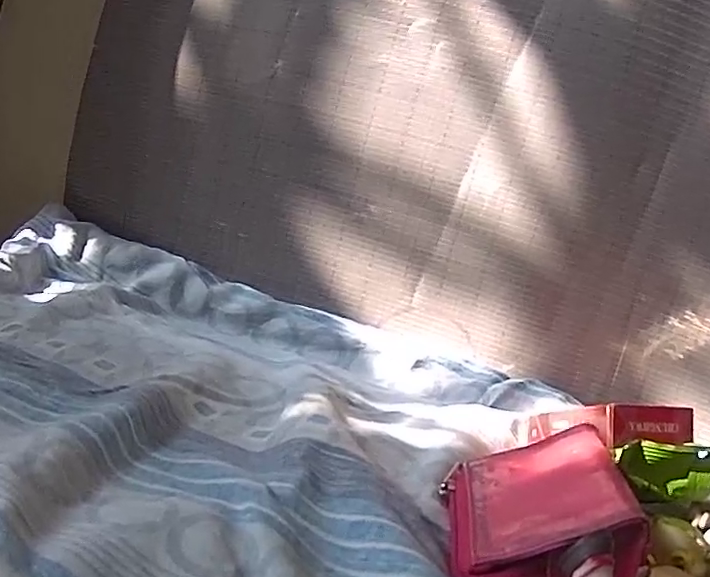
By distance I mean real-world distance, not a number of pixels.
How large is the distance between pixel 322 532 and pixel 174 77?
37.6cm

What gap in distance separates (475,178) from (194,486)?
0.292 meters

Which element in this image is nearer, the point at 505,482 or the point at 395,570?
the point at 395,570

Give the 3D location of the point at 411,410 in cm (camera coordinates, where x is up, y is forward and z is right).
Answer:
(-7.0, 42.4, 3.2)

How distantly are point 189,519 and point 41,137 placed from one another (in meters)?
0.419

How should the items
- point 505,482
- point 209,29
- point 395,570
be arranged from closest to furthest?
point 395,570, point 505,482, point 209,29

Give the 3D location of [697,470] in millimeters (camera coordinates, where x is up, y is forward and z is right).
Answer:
(-75, 290, 147)

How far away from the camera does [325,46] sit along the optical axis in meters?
0.495

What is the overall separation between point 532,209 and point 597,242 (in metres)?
0.048

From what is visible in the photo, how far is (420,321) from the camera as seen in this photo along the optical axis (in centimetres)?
51.0

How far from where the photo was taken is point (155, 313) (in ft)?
1.614

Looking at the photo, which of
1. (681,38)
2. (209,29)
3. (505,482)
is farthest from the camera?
(209,29)

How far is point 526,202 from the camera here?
1.569 ft

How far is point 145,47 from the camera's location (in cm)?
52.2

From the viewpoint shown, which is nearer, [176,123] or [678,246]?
[678,246]

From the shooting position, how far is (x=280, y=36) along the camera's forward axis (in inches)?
19.69

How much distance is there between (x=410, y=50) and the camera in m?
0.482

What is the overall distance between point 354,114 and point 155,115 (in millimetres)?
150

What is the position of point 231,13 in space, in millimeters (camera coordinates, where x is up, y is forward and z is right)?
(198, 505, -91)

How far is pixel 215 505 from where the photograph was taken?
261mm

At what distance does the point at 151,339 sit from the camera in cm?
44.0

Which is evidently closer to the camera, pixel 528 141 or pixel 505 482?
pixel 505 482

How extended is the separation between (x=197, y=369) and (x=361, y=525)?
163 mm
